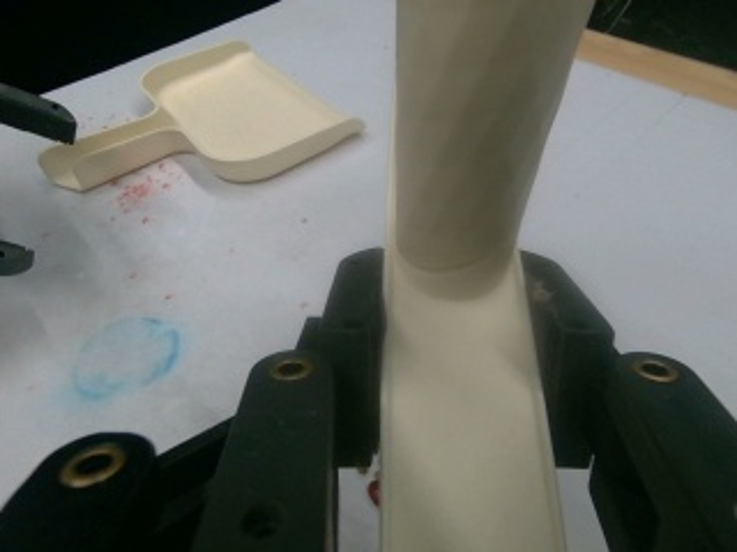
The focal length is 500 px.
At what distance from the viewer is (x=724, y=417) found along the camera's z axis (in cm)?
5.9

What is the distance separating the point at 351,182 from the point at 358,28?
0.232 m

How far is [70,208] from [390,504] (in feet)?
1.066

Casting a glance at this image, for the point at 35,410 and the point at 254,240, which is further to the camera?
the point at 254,240

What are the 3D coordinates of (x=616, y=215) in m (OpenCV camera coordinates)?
(0.141, -0.035, 0.274)

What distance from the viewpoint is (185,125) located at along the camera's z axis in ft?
1.233

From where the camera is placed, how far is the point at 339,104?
380mm

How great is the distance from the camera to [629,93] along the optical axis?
0.357 metres

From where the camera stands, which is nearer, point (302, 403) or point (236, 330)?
point (302, 403)

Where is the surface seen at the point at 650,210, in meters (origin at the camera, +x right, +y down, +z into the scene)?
(0.162, -0.038, 0.275)

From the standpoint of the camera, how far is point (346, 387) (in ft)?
0.258

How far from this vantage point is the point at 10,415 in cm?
22.9

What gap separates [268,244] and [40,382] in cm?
12.4

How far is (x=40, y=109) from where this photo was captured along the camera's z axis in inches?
10.56

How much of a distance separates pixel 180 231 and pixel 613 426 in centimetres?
27.6

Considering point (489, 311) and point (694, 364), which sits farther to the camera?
point (694, 364)

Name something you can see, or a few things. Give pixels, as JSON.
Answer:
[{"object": "brush handle", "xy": [470, 148]}]

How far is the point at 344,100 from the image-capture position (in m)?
0.384
